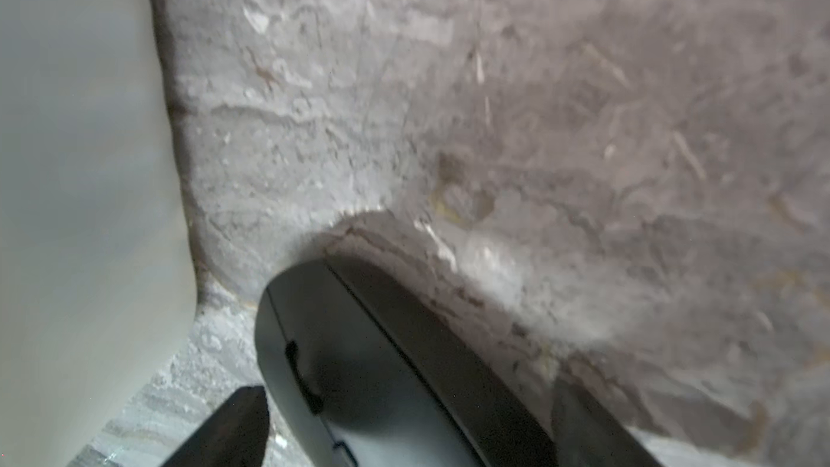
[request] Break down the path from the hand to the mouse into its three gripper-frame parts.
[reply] right by 0.3 cm / down by 0.1 cm / back by 1.0 cm
